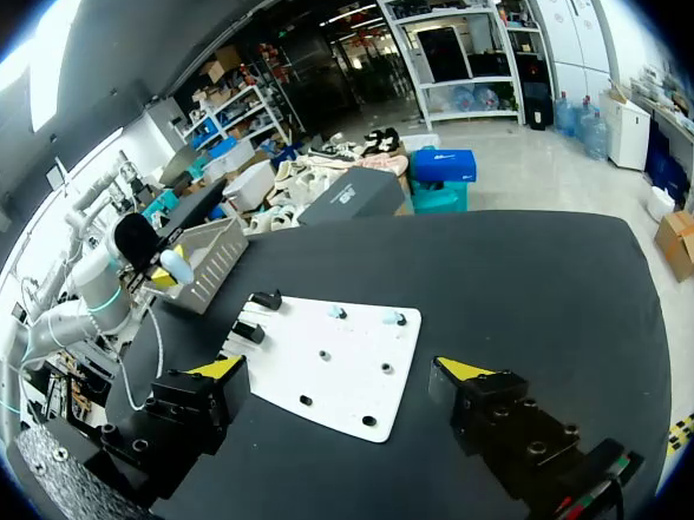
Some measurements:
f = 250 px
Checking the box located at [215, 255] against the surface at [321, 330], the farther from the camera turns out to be the box located at [215, 255].
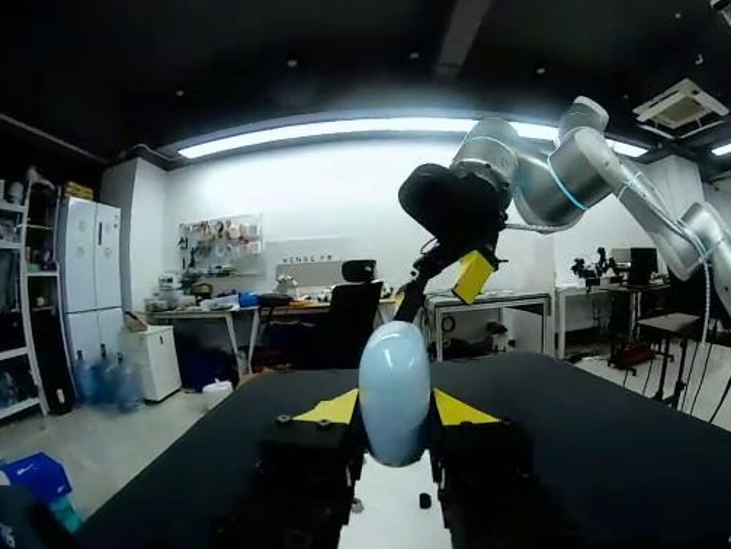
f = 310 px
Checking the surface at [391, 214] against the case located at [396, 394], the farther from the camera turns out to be the surface at [391, 214].
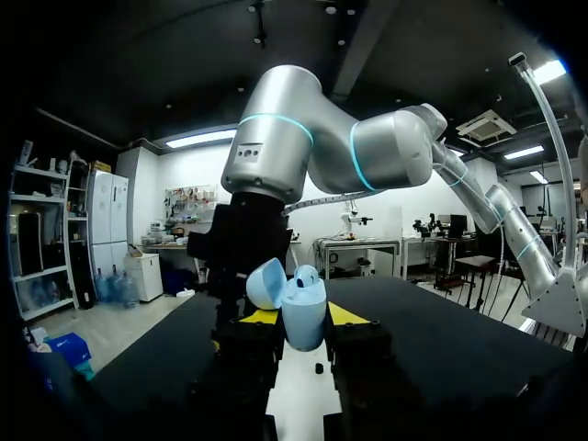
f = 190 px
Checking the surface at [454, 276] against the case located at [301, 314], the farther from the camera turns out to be the surface at [454, 276].
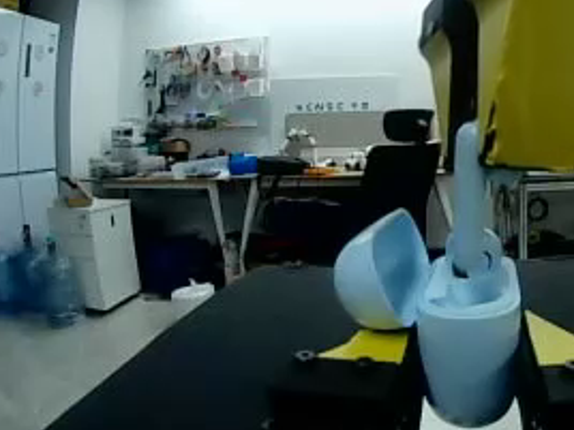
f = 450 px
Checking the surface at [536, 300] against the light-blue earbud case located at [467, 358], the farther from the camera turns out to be the surface at [536, 300].
